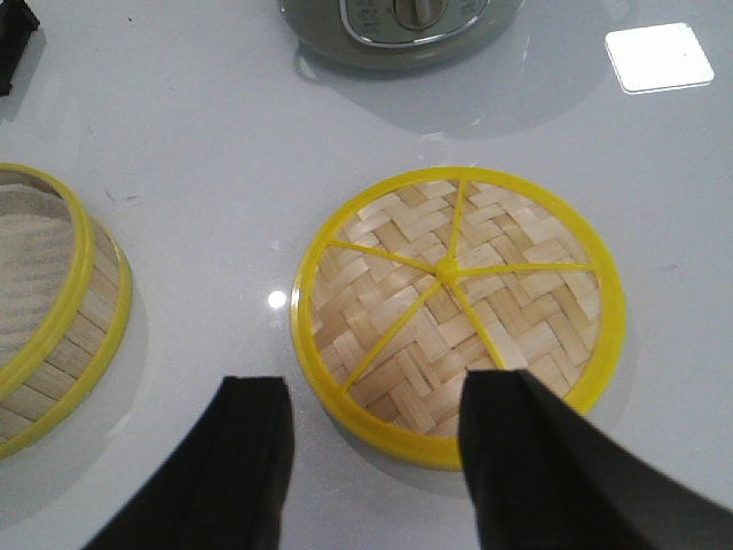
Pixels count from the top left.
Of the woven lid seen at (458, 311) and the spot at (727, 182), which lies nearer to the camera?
the woven lid seen at (458, 311)
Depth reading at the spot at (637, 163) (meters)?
0.443 m
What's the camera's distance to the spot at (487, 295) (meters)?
0.361 m
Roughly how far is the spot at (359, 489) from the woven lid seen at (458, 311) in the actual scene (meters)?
0.125 m
